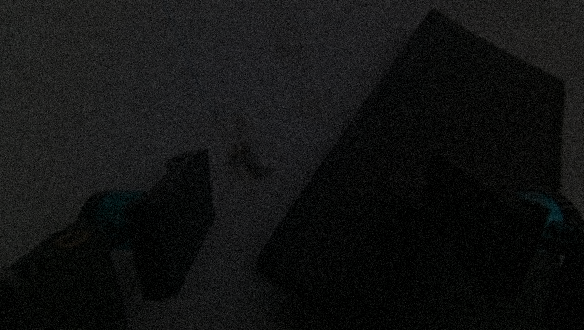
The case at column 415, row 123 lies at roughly 5 inches from the camera.
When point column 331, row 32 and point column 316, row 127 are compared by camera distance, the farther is point column 331, row 32.
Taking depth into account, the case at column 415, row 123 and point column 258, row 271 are 3 inches apart.
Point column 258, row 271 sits 4 inches from the camera.
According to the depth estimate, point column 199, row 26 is 6 inches from the camera.
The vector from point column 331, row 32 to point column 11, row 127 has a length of 6 inches.
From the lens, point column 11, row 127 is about 4 inches away.
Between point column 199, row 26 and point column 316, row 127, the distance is 3 inches.
